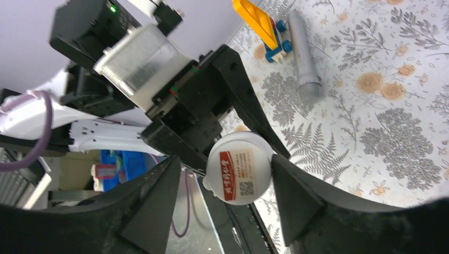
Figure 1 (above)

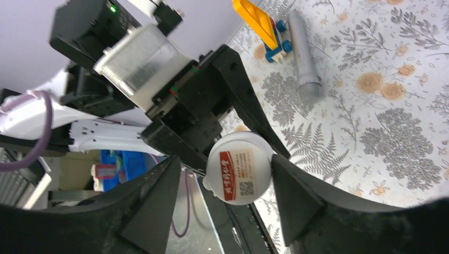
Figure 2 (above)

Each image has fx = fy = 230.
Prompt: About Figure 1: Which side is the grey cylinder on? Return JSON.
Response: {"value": "right"}

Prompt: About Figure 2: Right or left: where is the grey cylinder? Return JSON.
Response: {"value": "right"}

